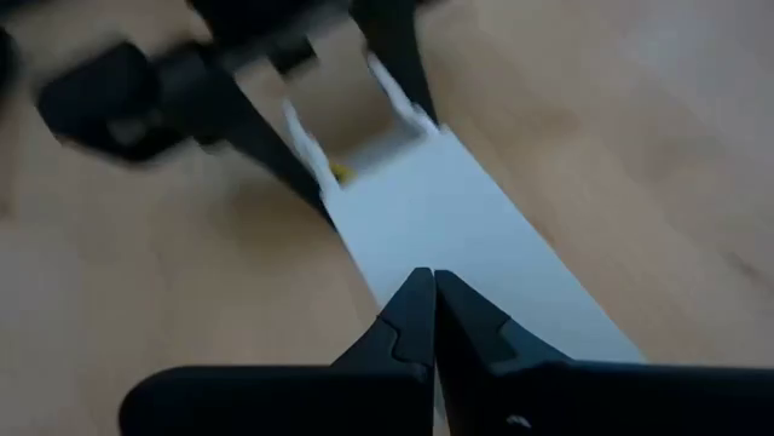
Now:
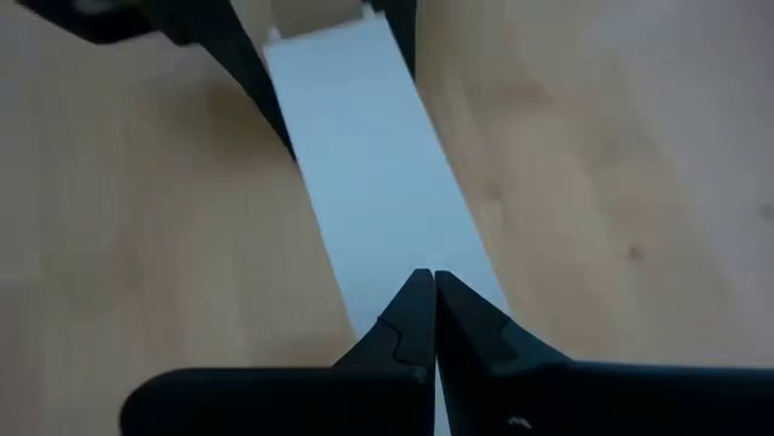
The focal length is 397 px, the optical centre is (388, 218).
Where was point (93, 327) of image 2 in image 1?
[105, 405]
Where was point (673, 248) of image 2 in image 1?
out of view
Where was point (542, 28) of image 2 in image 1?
out of view
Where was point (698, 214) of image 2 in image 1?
out of view
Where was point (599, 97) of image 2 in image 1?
[636, 31]
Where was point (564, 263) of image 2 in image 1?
[648, 227]
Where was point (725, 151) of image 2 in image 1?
out of view
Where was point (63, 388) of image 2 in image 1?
out of view
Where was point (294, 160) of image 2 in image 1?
moved
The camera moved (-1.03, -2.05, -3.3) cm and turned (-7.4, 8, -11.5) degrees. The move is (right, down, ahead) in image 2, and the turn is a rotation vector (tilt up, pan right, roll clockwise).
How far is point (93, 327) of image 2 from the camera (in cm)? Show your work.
Match in image 1: (105, 405)
Lens distortion: small
With the camera's turn undone = (105, 405) rotated by (7.4, -8, 11.5) degrees = (-3, 296)
Parallax in x = -3 - 93 = -96 px
Pixels from centre = -3 - 388 = -391 px
Depth = (focal length × move right - pixels from centre × move ahead) / parallax = (397 × (-1.03) - (-391) × (-3.3)) / (-96) = (-408.91 - 1290.3) / (-96) = -1699.21 / (-96) = 17.7 cm
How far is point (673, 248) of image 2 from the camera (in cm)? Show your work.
Match in image 1: out of view, so can't triangulate
Depth by eye ≈ 19.0 cm
